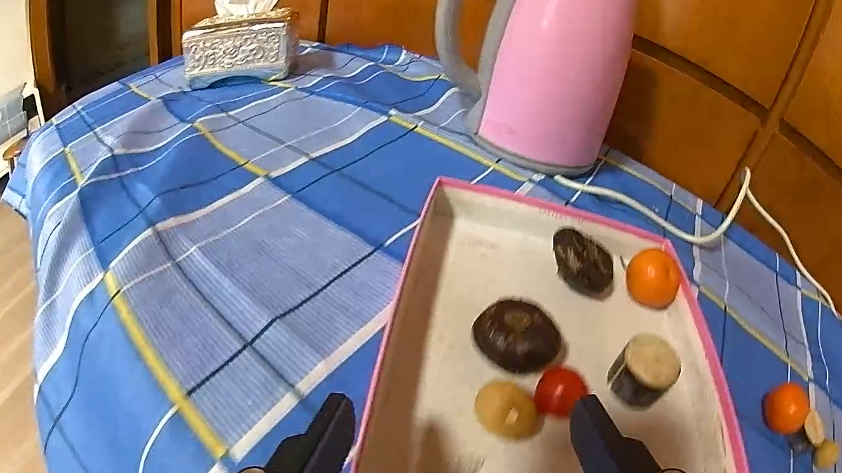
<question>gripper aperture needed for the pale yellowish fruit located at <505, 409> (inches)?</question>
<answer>about 1.0 inches</answer>
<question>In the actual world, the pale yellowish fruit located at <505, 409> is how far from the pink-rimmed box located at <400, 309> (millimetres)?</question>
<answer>about 67 millimetres</answer>
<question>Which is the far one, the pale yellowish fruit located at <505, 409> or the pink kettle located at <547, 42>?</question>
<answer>the pink kettle</answer>
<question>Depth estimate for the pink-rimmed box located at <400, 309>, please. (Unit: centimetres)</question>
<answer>about 18.3 centimetres</answer>
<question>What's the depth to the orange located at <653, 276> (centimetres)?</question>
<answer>about 23.8 centimetres</answer>
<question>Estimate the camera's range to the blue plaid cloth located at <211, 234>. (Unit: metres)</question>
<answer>about 0.226 metres</answer>
